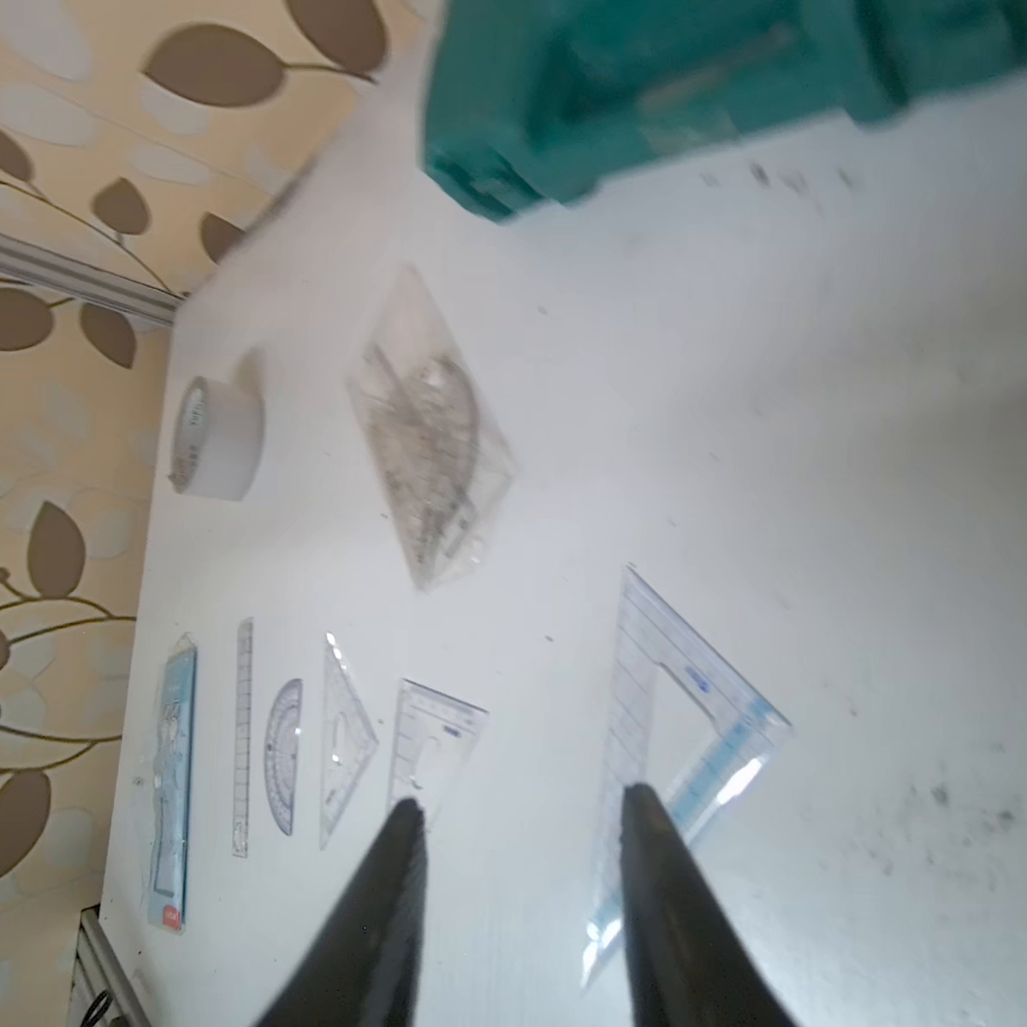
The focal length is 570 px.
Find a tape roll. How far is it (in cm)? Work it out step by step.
Pixel: (219, 415)
Endpoints: (210, 496), (225, 383)
Apparent span = √((225 - 210)² + (496 - 383)²) = 114 px
True span ≈ 9.0 cm
Distance = focal length · true span / apparent span = 570 · 9.0 / 114 = 45.0 cm
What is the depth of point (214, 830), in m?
0.453
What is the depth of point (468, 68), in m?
0.238
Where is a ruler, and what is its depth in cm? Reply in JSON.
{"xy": [242, 650], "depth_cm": 45.8}
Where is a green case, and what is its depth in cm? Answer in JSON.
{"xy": [573, 91], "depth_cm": 22.4}
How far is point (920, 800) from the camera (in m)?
0.148
